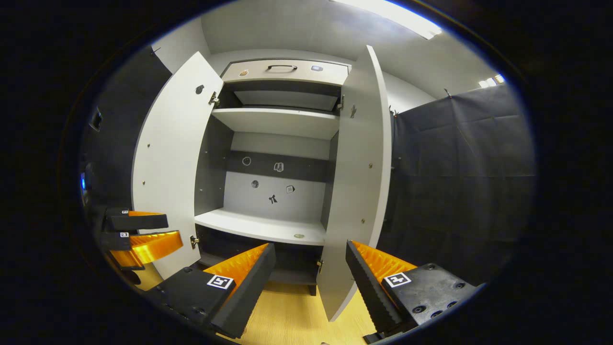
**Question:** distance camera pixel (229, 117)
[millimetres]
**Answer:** 476 millimeters

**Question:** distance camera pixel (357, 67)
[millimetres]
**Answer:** 292 millimeters

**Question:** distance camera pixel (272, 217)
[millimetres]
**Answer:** 623 millimeters

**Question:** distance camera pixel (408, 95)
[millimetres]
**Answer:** 1609 millimeters

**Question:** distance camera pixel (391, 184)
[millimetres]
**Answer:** 1118 millimeters

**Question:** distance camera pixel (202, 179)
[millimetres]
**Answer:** 459 millimeters

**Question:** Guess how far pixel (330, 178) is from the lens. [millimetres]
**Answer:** 572 millimeters

